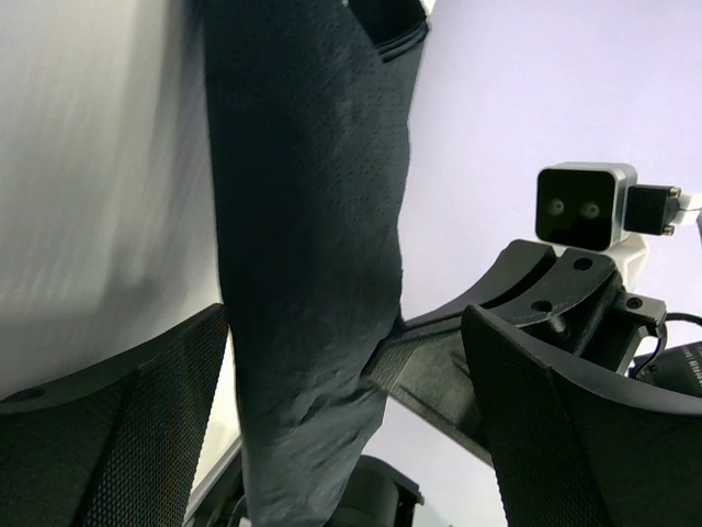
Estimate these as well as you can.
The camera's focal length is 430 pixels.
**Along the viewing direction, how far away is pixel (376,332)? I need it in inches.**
5.1 in

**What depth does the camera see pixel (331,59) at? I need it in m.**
0.085 m

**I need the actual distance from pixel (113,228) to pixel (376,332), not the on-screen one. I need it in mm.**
75 mm

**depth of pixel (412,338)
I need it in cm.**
14.5 cm

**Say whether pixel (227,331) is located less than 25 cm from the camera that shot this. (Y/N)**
Y

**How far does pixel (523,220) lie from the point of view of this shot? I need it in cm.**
65.4 cm

